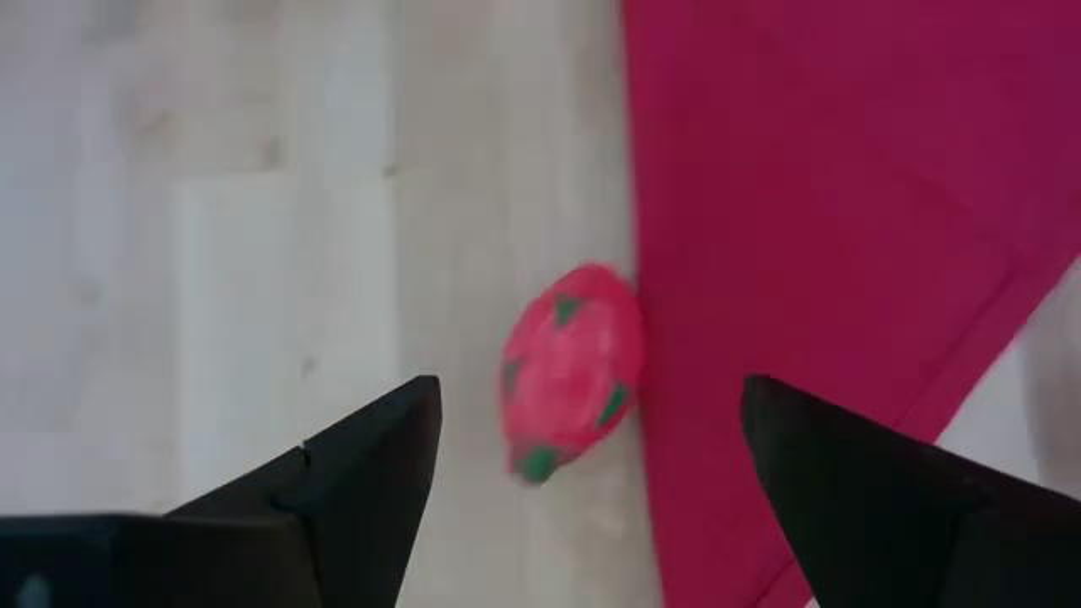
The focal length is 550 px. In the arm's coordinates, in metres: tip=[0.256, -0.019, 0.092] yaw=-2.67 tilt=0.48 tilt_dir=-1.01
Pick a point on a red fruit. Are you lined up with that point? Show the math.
Red fruit: pixel (571, 352)
Spot straight below the gripper: (589, 396)
Gap right in the image ≈ -0.004 m
Gap up in the image ≈ 0.013 m
Image right, in the arm's axes = (cos(yaw), sin(yaw)) = (cos(-2.67), sin(-2.67)) = (-0.891, -0.454)
Image up, in the arm's axes = (-sin(yaw), cos(yaw)) = (0.454, -0.891)
Move = gap right × image right + gap up × image up = -0.004 × (-0.891, -0.454) + 0.013 × (0.454, -0.891) = (0.009, -0.010) m
Target = tip + move = (0.256, -0.019) + (0.009, -0.010) = (0.265, -0.029) m
Distance to move = √(0.009² + (-0.010)²) = 0.013 m
Lined up (within 0.02 m)? 0.013 < 0.02, so yes
